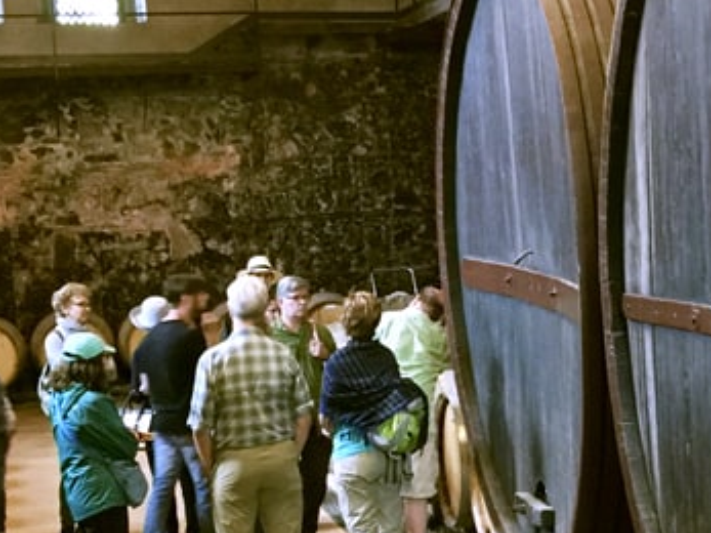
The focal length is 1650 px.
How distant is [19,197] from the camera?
710 inches

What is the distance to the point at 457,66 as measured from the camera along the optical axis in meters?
6.01

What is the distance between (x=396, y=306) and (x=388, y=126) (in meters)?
10.8

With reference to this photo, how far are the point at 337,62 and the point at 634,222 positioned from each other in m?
14.9

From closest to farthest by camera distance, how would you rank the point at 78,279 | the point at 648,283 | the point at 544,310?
the point at 648,283 → the point at 544,310 → the point at 78,279

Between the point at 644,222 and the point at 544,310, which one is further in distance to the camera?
the point at 544,310

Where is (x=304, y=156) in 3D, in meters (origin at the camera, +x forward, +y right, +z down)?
(18.83, -0.56, -1.22)

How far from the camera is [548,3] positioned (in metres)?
4.71

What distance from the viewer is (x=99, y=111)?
18.3 meters

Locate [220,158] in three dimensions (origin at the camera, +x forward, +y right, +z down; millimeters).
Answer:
(18539, -1473, -1174)

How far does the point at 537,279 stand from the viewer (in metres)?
5.08

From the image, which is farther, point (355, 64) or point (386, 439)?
point (355, 64)

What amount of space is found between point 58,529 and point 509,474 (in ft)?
14.4

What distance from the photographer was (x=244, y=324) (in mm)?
6318

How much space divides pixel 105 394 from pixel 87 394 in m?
0.07

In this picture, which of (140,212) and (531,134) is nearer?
(531,134)

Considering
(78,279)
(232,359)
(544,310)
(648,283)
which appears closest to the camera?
(648,283)

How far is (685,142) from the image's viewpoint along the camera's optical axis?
12.4 ft

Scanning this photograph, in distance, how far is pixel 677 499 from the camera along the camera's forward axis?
4.01 meters

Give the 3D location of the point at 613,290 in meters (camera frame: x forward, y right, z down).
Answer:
(4.28, 0.67, 0.06)

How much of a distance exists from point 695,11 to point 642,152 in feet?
1.62

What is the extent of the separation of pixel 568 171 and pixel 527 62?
663 mm

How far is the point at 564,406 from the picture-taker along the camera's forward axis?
4.99 meters
